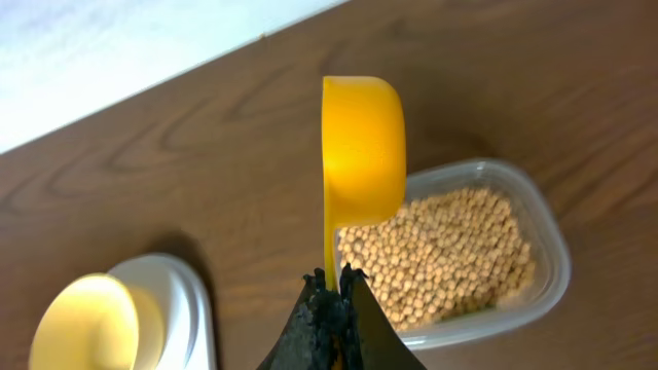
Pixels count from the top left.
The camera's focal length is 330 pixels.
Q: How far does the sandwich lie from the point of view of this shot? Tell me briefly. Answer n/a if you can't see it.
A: n/a
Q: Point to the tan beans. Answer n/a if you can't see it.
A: (451, 247)
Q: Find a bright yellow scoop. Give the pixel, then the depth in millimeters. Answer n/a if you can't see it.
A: (362, 149), 96 millimetres
